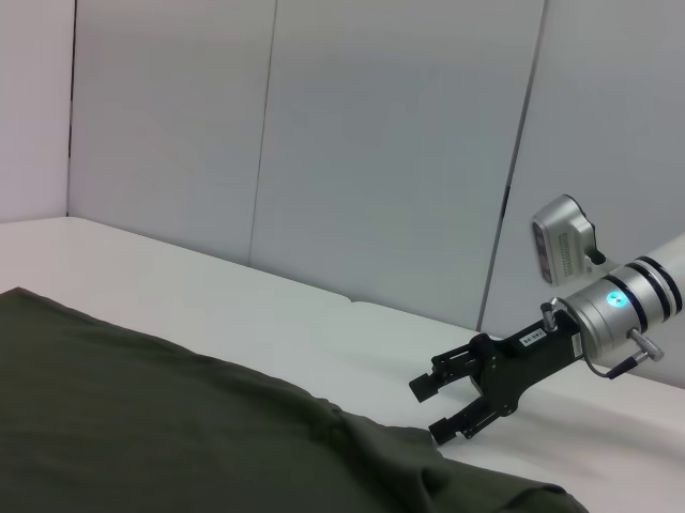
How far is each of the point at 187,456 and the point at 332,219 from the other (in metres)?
0.506

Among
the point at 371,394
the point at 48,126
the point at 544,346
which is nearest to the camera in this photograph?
the point at 544,346

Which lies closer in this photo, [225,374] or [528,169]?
[225,374]

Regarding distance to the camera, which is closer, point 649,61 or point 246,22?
point 649,61

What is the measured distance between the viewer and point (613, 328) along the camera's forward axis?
1.802 feet

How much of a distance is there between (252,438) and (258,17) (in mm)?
638

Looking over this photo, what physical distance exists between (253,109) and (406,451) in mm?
607

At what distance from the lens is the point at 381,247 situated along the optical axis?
91.0 centimetres

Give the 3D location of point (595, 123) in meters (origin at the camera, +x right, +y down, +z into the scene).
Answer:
(0.303, -0.161, 0.768)

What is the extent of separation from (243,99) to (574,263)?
56.4 cm

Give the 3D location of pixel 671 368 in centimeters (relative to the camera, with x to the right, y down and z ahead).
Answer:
(39.9, 12.8, 78.3)

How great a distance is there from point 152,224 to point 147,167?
9.4 cm

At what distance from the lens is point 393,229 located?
898 millimetres

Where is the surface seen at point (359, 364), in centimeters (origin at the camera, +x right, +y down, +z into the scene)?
(2.5, 11.3, 71.0)

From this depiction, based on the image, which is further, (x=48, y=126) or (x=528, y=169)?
(x=48, y=126)

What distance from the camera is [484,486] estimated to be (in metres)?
0.487

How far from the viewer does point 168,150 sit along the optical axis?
103.5 cm

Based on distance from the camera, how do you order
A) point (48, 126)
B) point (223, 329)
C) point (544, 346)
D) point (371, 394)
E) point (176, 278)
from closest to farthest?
1. point (544, 346)
2. point (371, 394)
3. point (223, 329)
4. point (176, 278)
5. point (48, 126)

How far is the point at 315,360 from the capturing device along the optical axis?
703mm

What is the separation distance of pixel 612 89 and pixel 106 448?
64.9 centimetres

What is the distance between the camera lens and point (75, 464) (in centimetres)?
46.2

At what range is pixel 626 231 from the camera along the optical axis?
0.773 metres

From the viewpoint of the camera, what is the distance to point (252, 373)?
1.989ft
